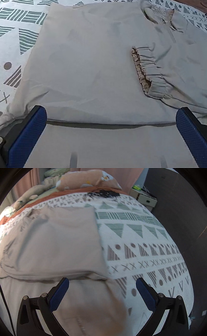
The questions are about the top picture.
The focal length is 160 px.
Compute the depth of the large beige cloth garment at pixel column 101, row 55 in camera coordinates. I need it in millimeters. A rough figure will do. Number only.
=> 268
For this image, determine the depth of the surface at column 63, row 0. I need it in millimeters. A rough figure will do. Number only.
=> 386
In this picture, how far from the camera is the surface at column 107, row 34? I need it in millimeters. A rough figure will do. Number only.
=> 309
